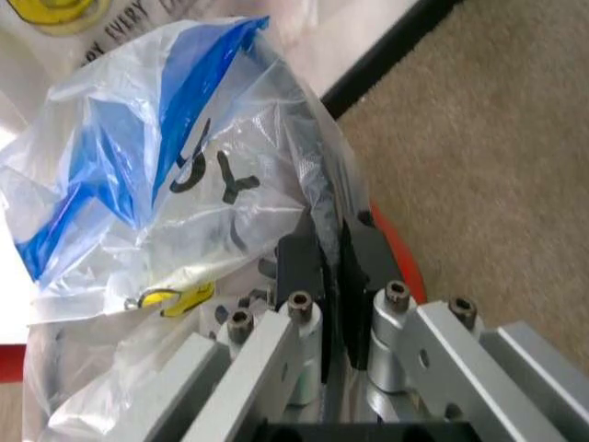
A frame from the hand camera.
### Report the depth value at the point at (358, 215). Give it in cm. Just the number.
12.2

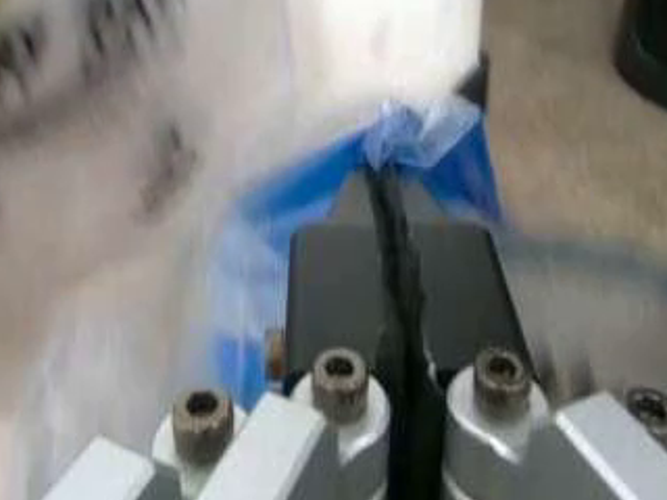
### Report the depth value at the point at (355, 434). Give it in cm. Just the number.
8.9

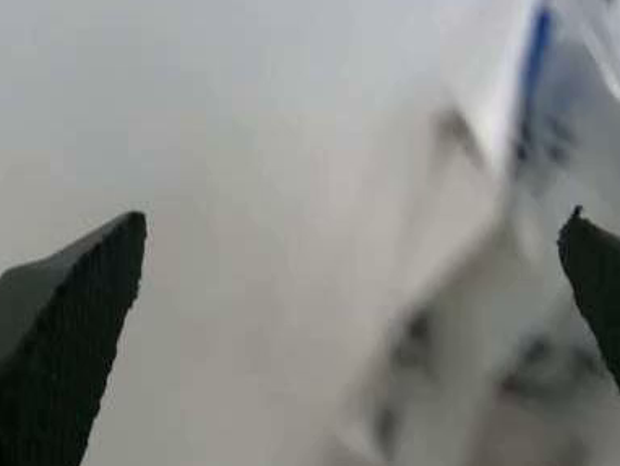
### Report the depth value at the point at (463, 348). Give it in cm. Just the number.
36.7

